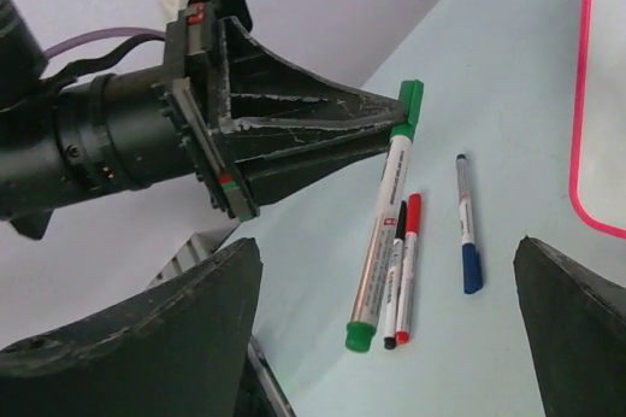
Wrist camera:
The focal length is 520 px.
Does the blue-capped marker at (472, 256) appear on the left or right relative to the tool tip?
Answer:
right
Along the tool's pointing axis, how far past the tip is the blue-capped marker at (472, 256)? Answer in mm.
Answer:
140 millimeters
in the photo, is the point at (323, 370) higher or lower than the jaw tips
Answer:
lower
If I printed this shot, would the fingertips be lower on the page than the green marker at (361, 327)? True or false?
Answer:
false
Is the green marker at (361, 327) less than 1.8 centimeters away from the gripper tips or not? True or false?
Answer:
false
